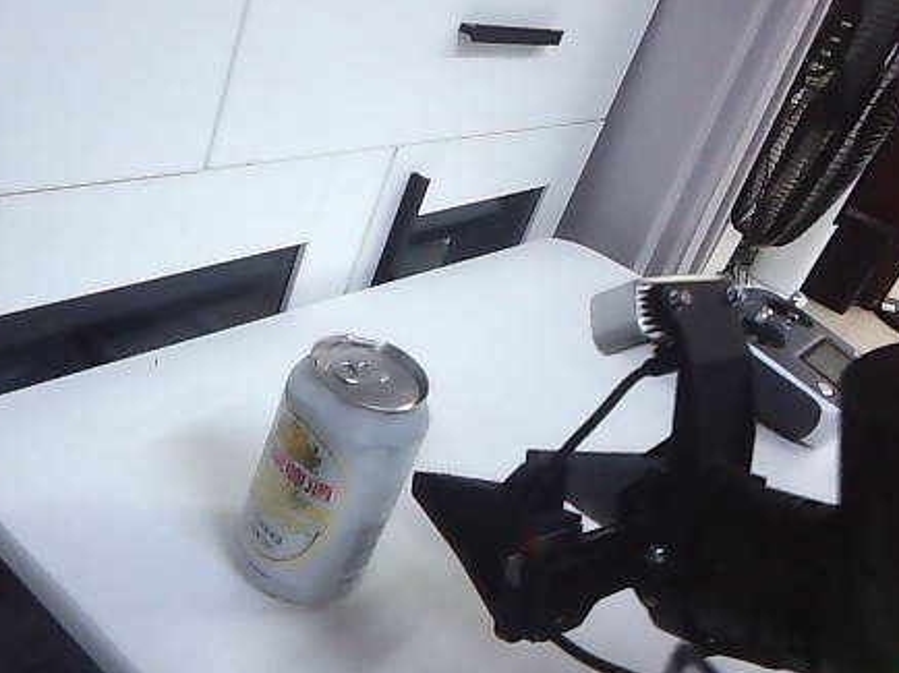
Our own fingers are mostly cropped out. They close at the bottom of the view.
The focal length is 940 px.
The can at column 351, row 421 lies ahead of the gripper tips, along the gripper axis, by 246mm.
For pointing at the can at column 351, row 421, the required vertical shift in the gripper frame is down.
